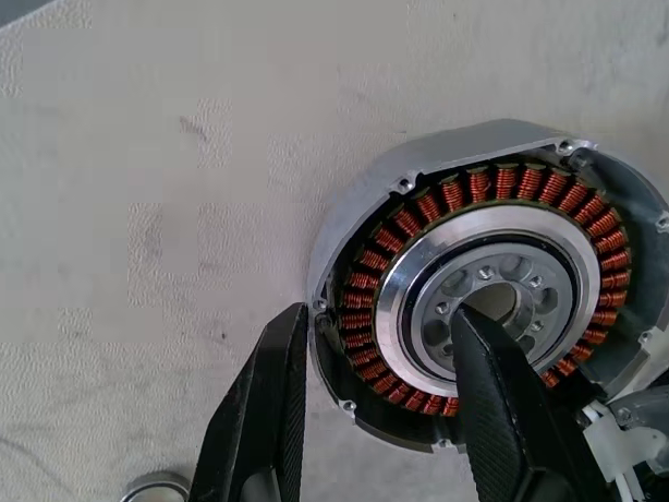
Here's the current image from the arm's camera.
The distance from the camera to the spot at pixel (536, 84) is 12 cm.
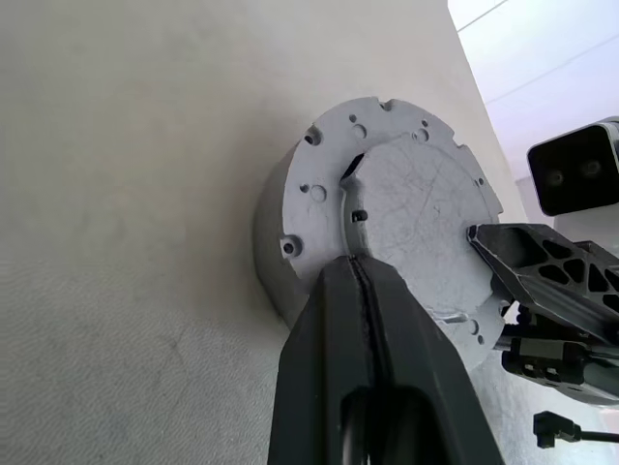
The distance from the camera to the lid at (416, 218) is 12 cm.
